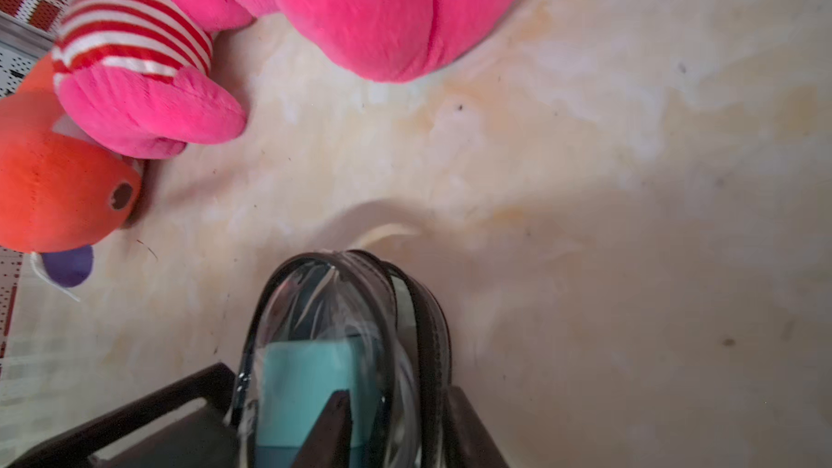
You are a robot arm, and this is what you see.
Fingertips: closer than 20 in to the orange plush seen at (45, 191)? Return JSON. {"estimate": true}
